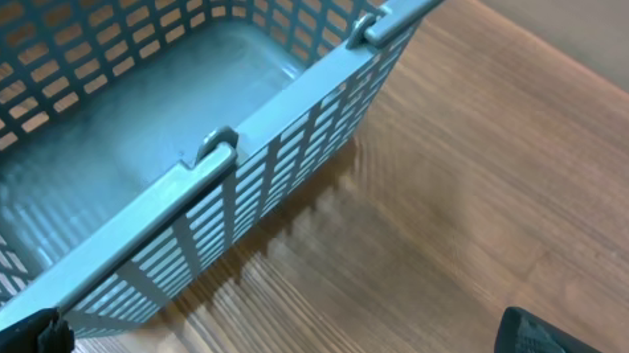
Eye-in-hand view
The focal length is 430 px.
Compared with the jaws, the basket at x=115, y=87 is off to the left.
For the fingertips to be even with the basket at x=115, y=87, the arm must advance 0.41 m.
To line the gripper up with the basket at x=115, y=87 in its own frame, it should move 0.19 m left and 0.05 m down.
